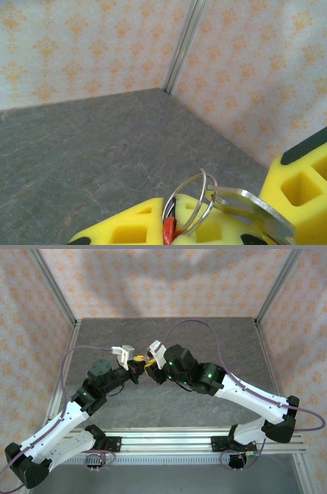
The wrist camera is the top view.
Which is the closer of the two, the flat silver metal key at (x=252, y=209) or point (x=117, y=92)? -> the flat silver metal key at (x=252, y=209)
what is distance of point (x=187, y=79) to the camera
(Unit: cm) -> around 92.2 centimeters
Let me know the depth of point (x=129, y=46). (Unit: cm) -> around 73.7 centimeters
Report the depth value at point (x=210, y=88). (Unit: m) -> around 0.859 meters
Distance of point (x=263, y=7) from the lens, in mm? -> around 679 millimeters
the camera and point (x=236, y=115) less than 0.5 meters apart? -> no
